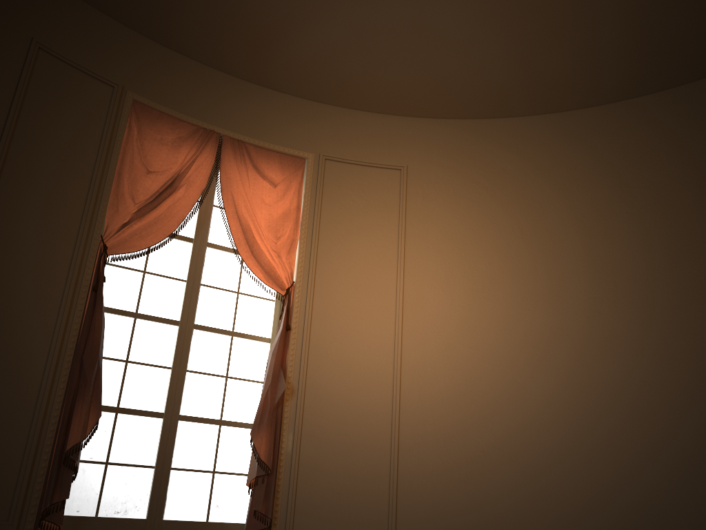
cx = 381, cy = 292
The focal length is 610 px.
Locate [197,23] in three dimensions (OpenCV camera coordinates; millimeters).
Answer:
(-1270, -1866, 4228)

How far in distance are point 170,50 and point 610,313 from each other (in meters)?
3.68

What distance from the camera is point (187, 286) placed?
4.24 m

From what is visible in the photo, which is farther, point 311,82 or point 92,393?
point 311,82

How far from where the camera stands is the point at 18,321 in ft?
11.1

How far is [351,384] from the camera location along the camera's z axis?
13.9ft

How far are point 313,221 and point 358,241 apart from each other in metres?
0.37

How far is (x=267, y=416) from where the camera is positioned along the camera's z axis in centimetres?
392

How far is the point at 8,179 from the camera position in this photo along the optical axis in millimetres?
3493

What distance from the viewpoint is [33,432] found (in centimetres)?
329

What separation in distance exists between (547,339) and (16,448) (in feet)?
10.9

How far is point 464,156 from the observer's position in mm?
4954

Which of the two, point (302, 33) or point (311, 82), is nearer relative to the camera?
point (302, 33)

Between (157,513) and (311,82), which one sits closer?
(157,513)

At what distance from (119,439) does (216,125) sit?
2302 millimetres

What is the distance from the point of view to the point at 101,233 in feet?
13.3

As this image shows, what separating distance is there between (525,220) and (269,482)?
2649mm

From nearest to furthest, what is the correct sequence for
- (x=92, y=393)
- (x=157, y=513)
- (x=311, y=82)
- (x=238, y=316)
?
(x=92, y=393) → (x=157, y=513) → (x=238, y=316) → (x=311, y=82)

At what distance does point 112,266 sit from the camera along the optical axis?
403 centimetres

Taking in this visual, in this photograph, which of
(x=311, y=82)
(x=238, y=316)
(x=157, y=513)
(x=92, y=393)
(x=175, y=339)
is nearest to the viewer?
(x=92, y=393)

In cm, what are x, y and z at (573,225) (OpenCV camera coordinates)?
(144, -51, 457)

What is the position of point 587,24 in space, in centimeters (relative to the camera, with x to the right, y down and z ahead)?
(138, -180, 409)

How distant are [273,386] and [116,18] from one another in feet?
9.03
